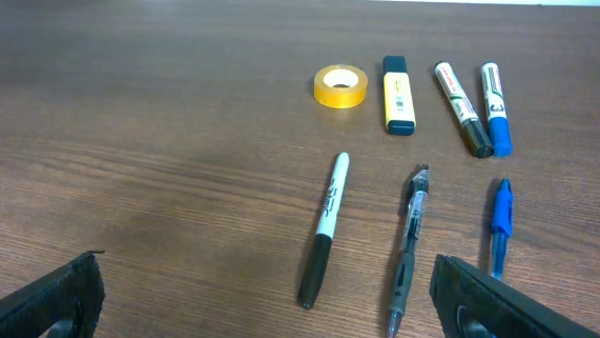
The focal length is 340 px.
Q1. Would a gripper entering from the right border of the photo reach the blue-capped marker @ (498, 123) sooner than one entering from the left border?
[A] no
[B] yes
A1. B

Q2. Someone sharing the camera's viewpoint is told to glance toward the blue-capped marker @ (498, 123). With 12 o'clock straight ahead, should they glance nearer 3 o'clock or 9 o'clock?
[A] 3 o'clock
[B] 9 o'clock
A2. A

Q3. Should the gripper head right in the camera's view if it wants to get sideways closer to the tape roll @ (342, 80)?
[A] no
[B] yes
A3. B

